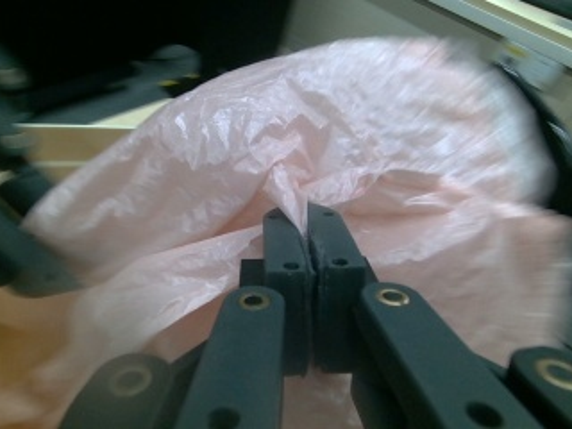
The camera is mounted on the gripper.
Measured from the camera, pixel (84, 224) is 129 millimeters away.
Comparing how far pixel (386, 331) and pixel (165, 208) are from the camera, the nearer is pixel (386, 331).
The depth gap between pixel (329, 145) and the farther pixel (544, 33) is 1036 millimeters.
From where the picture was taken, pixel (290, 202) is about 108 millimeters away.
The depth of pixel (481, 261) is 123 millimeters.
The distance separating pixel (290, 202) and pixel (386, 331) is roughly 52 millimeters.
